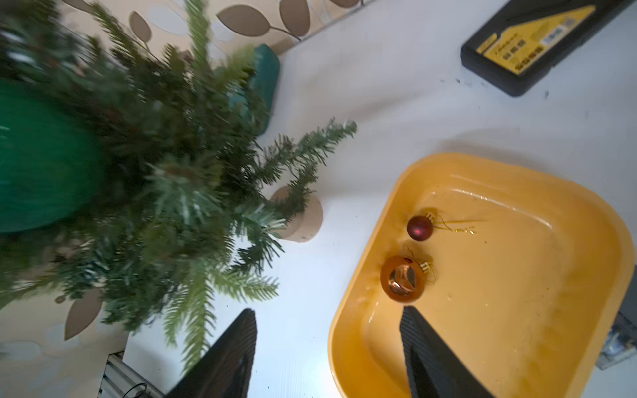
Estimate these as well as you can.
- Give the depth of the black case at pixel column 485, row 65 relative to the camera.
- Close to 25.6 cm.
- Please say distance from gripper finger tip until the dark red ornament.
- Around 18.9 cm to the dark red ornament.
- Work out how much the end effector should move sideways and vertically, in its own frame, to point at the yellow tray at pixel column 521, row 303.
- The gripper should go 18.3 cm right and 9.0 cm down.
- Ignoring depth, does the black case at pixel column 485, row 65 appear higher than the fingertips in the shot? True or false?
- True.
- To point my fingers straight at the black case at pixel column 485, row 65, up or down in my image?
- Up from the camera's view.
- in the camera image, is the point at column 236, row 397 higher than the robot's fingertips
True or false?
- False.
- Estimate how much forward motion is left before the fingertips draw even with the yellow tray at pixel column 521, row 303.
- 8.3 cm or so.
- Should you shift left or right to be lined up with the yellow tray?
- Hmm, right.
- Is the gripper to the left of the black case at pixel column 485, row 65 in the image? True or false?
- True
